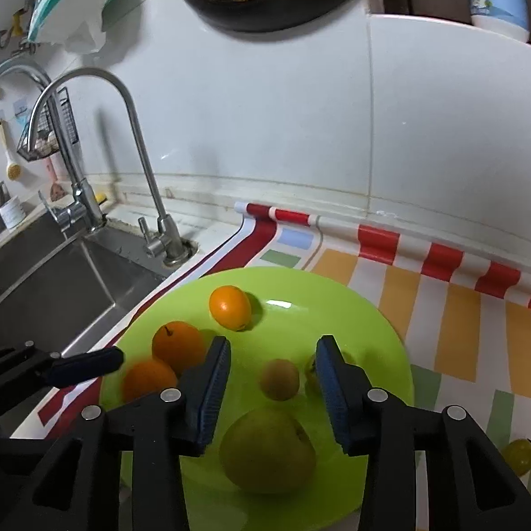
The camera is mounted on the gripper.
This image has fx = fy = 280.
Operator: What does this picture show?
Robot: A black two-fingered gripper reaches over a green plate of assorted round fruits, with a striped cloth underneath and a sink and faucets to the left.
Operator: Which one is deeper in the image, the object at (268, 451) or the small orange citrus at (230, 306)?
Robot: the small orange citrus
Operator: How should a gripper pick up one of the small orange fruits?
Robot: Close the jaws gently around its sides so that the fruit is not bruised or squashed.
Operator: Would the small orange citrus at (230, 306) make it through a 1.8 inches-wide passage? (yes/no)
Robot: yes
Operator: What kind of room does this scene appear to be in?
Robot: It appears to be a kitchen, with a metal sink and a tiled wall.
